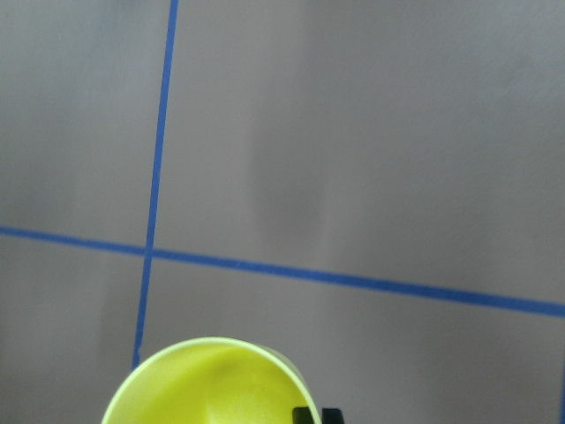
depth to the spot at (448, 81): 36.3 centimetres.
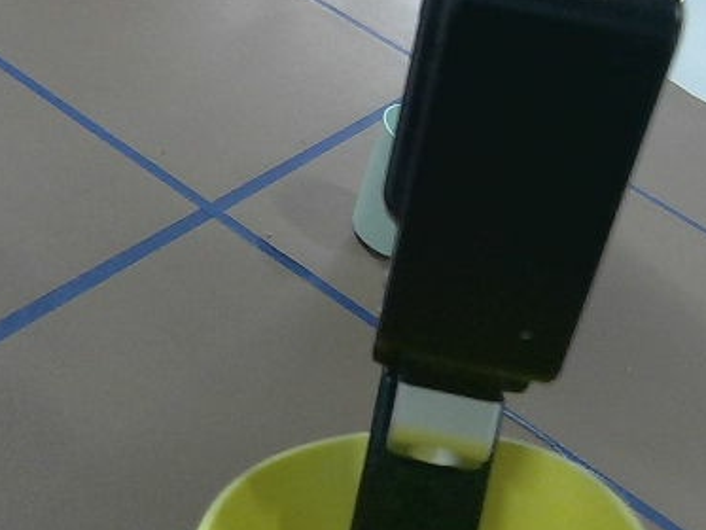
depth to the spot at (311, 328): 50.4 centimetres.
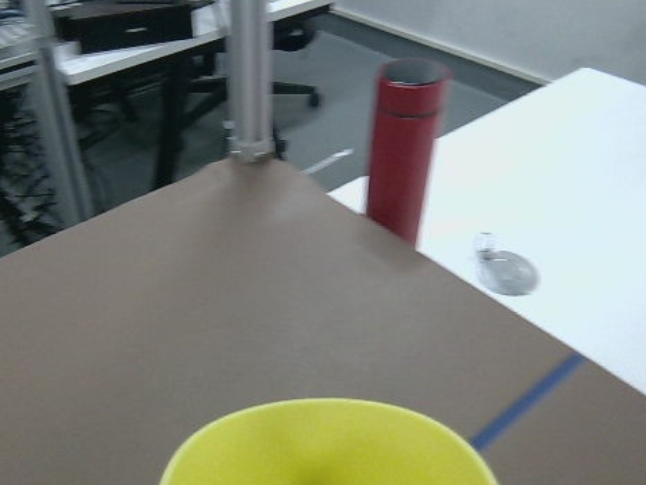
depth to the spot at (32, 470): 40.3 centimetres.
